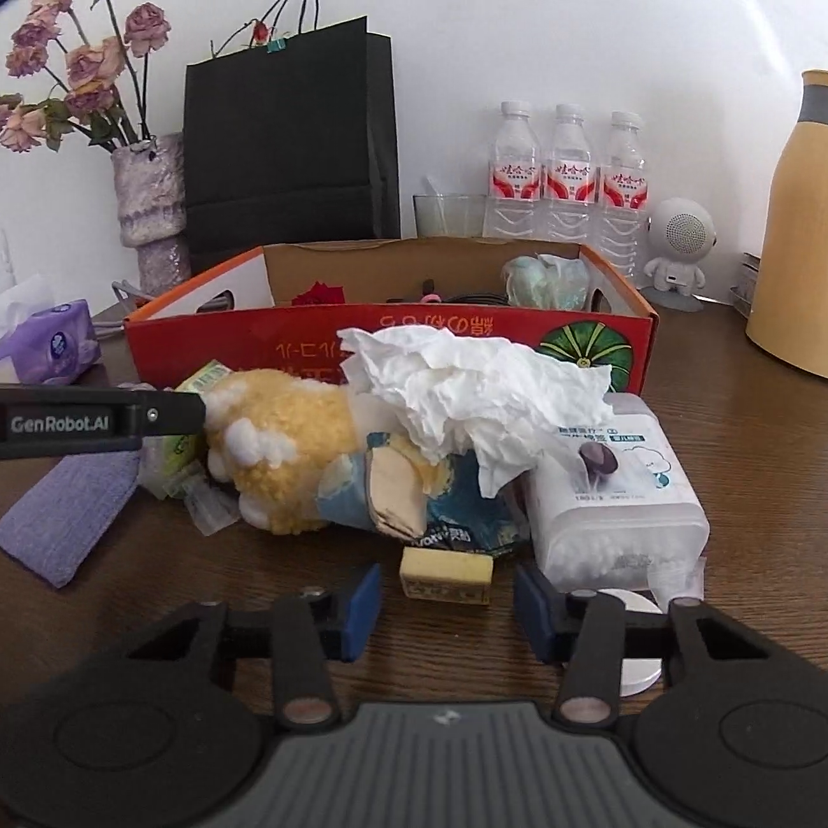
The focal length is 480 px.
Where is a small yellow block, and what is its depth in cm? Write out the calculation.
Position in the image: (445, 575)
Endpoints: (398, 571), (492, 581)
Size in pixels = √((492 - 398)² + (581 - 571)²) = 95 px
Real size ≈ 2.8 cm
Depth = focal length × real size / size in pixels = 480 × 2.8 / 95 = 14.1 cm
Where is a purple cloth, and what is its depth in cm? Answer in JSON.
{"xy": [65, 516], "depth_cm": 18.4}
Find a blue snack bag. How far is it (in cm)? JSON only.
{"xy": [447, 516], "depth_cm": 17.9}
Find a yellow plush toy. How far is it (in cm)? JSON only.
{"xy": [295, 439], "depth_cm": 16.8}
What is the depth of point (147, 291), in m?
0.53
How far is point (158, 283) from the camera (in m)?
0.53
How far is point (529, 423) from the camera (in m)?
0.17
